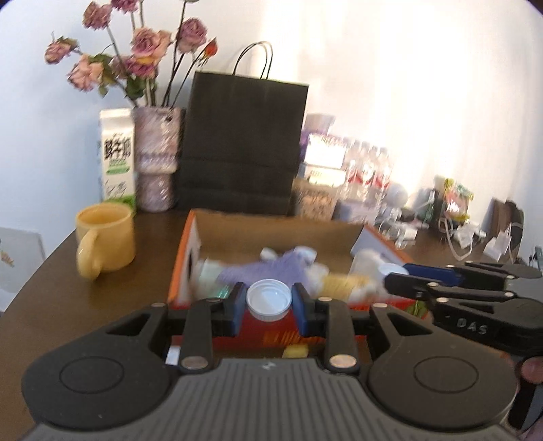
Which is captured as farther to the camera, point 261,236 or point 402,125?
point 402,125

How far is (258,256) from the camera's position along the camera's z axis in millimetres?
443

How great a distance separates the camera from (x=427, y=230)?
74.5cm

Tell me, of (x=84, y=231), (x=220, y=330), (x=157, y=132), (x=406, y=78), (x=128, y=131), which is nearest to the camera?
(x=220, y=330)

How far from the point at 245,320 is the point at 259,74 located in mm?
586

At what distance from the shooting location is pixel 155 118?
45.9 cm

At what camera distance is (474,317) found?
108 millimetres

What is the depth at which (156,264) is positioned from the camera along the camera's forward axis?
0.37 m

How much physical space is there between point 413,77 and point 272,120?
53.8 centimetres

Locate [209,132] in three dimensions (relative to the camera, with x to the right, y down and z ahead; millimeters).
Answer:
(-129, -202, 509)

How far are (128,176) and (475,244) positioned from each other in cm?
109.5

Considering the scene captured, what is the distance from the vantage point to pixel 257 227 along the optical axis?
436 mm

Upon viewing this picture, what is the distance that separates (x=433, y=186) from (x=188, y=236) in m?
0.87

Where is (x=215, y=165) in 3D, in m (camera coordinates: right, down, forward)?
(-0.120, -0.134, 0.538)

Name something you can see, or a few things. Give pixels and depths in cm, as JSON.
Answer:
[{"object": "open cardboard box", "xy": [271, 231], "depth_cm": 44.4}, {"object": "black paper bag", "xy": [242, 142], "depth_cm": 52.8}, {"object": "tabletop", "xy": [85, 299], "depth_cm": 26.1}, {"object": "yellow mug", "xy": [105, 243], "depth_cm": 30.2}, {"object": "purple cloth", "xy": [271, 266], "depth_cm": 34.1}, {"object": "white cap", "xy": [269, 299], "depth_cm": 13.9}]

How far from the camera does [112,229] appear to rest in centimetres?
30.5

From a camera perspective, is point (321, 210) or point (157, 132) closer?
point (157, 132)

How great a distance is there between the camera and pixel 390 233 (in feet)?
2.09
